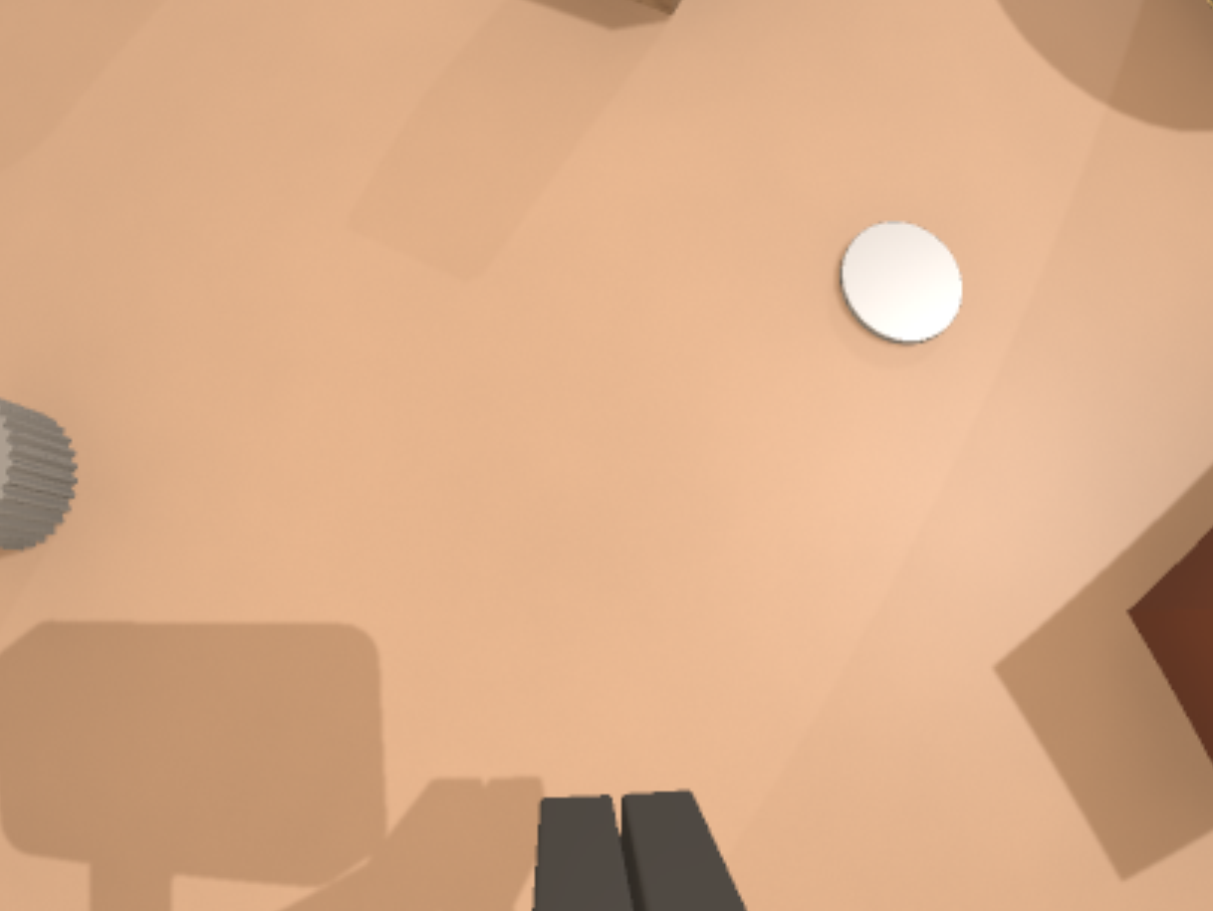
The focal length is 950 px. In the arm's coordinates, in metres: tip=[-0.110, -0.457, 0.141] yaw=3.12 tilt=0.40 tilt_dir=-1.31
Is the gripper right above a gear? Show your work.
Gear: at (4, 476)
Where the gripper would land: (620, 770)
Error right in the picture ≈ -0.095 m
Error up in the picture ≈ 0.048 m
Picture right, in the arm's axes = (cos(yaw), sin(yaw)) = (cos(3.12), sin(3.12)) = (-1.000, 0.022)
Picture up, in the arm's axes = (-sin(yaw), cos(yaw)) = (-0.022, -1.000)
Move = error right × picture right + error up × picture up = -0.095 × (-1.000, 0.022) + 0.048 × (-0.022, -1.000) = (0.094, -0.050) m
Goal = tip + move = (-0.110, -0.457) + (0.094, -0.050) = (-0.016, -0.507) m
Length of the move = √(0.094² + (-0.050)²) = 0.106 m
Lined up (within 0.02 m)? 0.106 ≥ 0.02, so no
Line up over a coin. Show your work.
Coin: at (900, 282)
Where the gripper would land: (620, 770)
Error right in the picture ≈ 0.048 m
Error up in the picture ≈ 0.075 m
Picture right, in the arm's axes = (cos(yaw), sin(yaw)) = (cos(3.12), sin(3.12)) = (-1.000, 0.022)
Picture up, in the arm's axes = (-sin(yaw), cos(yaw)) = (-0.022, -1.000)
Move = error right × picture right + error up × picture up = 0.048 × (-1.000, 0.022) + 0.075 × (-0.022, -1.000) = (-0.050, -0.074) m
Goal = tip + move = (-0.110, -0.457) + (-0.050, -0.074) = (-0.160, -0.531) m
Length of the move = √((-0.050)² + (-0.074)²) = 0.089 m
Lined up before moving (within 0.02 m)? 0.089 ≥ 0.02, so no
